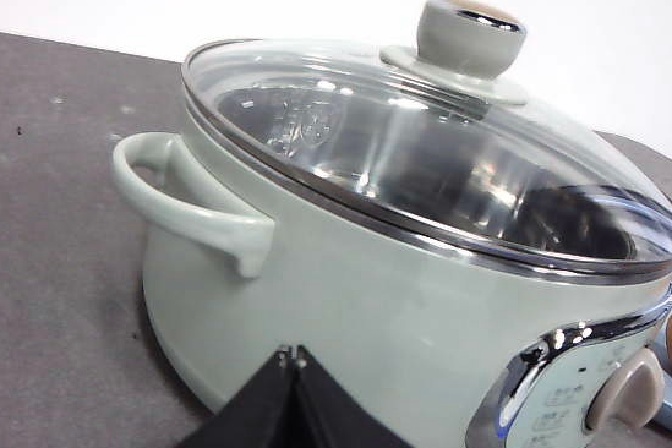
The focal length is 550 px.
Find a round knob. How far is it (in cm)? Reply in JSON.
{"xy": [469, 37], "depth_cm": 23.0}
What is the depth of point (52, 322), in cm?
29.4
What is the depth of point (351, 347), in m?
0.20
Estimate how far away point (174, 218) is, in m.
0.19
